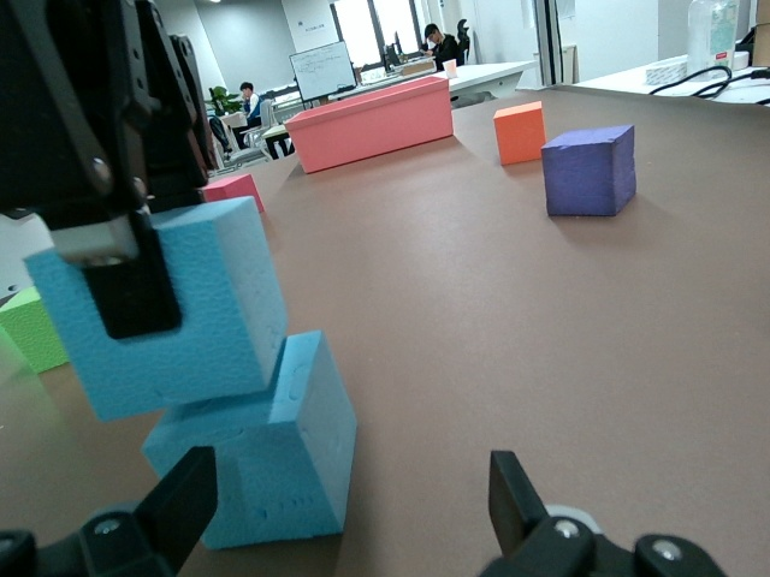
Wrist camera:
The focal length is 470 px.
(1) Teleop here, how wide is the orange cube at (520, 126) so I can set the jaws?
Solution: roughly 0.058 m
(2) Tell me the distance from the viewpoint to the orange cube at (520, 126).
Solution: roughly 0.599 m
